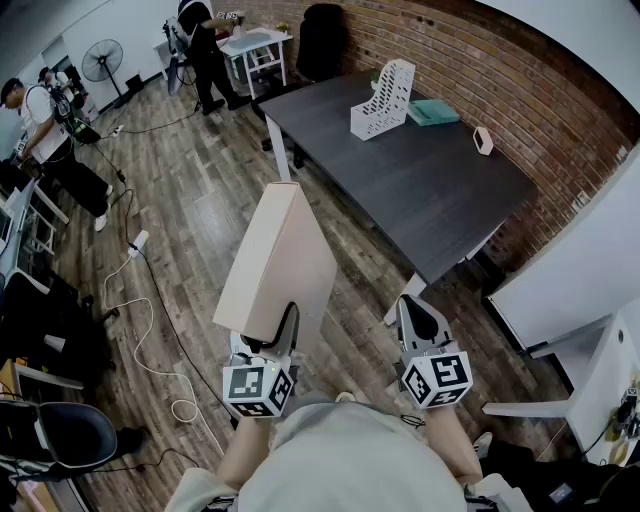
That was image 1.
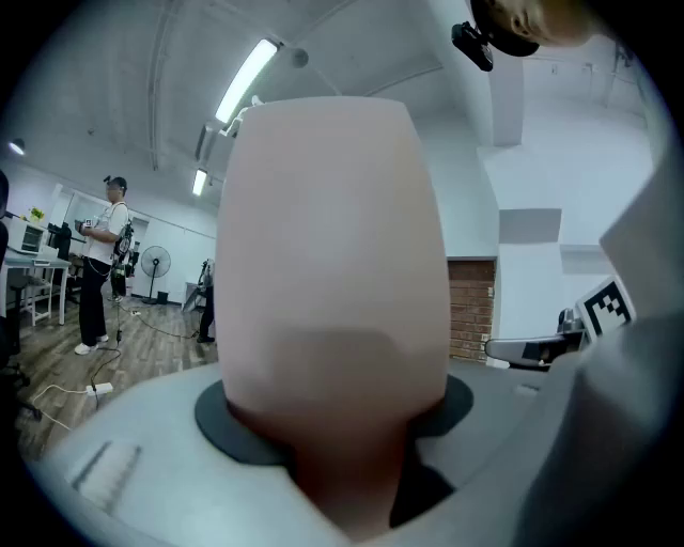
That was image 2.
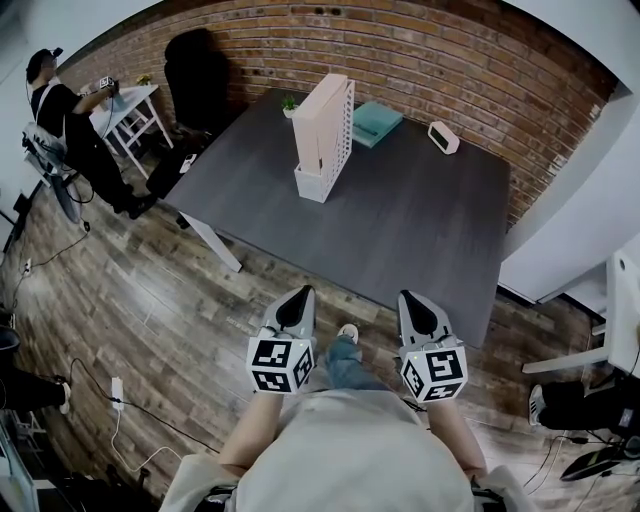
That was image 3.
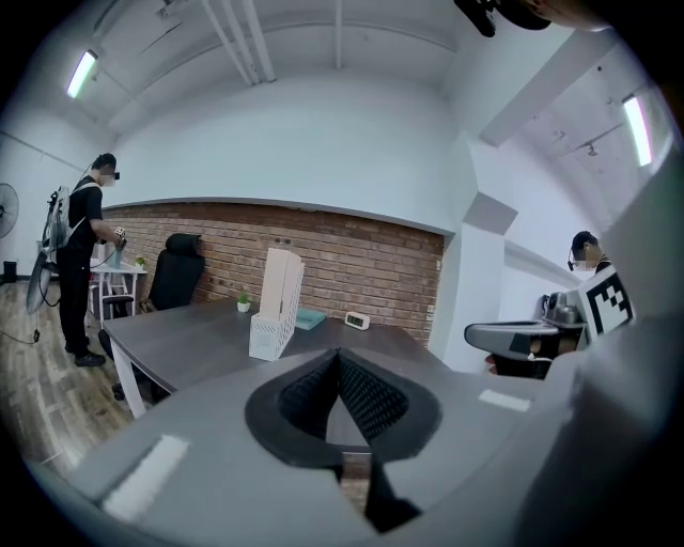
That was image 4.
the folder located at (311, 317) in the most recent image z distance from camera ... 82.1 centimetres
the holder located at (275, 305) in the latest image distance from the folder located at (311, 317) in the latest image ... 42.8 centimetres
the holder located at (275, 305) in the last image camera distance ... 42.2 centimetres
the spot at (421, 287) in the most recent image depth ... 102.6 centimetres
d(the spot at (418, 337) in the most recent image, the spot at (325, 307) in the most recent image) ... 68.2 centimetres
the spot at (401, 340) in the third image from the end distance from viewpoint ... 6.6 centimetres
